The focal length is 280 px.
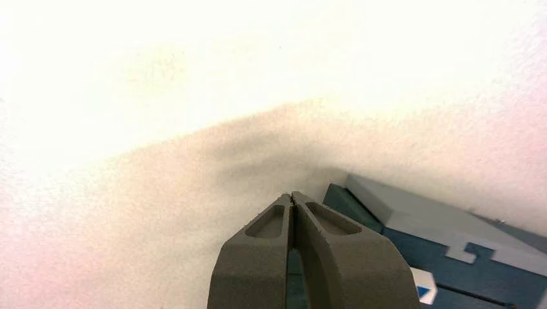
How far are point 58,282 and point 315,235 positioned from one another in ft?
0.844

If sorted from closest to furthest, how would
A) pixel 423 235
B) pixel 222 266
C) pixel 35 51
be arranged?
pixel 222 266 < pixel 423 235 < pixel 35 51

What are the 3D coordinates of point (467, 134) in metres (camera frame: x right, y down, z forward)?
(0.162, -0.018, 0.229)

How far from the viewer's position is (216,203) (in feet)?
0.753

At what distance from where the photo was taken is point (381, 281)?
0.069 m

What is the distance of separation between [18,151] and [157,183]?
0.363ft

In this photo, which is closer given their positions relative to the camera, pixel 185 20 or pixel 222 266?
pixel 222 266

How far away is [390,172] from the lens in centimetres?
23.2

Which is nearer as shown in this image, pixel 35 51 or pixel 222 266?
pixel 222 266

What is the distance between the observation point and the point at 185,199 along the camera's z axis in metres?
0.228

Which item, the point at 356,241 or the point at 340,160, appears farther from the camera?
the point at 340,160

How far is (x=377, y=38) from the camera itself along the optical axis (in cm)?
21.4

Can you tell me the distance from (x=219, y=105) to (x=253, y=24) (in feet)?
0.218

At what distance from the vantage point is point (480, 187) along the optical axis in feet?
0.779

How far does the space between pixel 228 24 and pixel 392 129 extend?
0.152m

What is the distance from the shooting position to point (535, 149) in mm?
234

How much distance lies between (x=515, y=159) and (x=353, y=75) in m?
0.158

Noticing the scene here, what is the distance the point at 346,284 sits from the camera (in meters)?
0.069

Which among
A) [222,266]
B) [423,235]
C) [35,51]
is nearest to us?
[222,266]

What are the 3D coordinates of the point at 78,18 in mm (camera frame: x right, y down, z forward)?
(-143, -102, 204)

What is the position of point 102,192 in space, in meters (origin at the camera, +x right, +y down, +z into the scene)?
(-0.138, 0.030, 0.225)

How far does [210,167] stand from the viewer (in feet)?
0.738

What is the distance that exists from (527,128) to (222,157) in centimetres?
25.4
